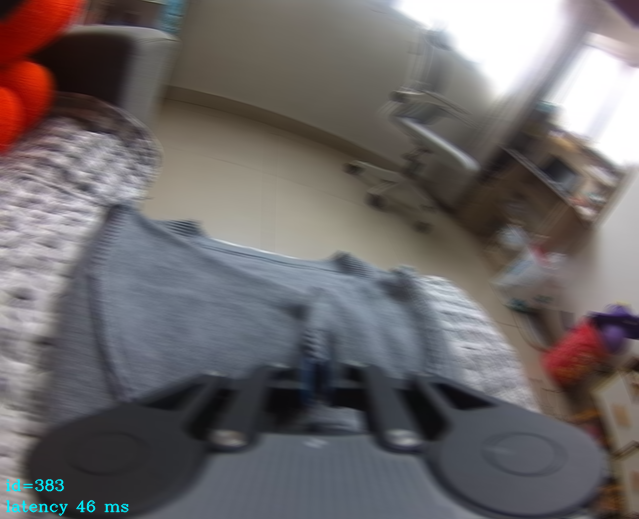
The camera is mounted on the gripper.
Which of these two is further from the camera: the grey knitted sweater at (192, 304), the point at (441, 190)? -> The point at (441, 190).
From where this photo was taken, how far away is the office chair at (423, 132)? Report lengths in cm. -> Approx. 132.2 cm.
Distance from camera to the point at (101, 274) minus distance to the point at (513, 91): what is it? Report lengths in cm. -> Approx. -129.5 cm.
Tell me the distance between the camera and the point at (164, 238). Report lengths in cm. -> Approx. 19.4 cm.
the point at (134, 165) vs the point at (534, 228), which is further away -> The point at (534, 228).
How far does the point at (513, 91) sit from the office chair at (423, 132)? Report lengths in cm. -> Approx. 103.1 cm.
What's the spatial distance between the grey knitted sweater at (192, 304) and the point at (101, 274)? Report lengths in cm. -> Approx. 5.9 cm.
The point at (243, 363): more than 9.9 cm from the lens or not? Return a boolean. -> True
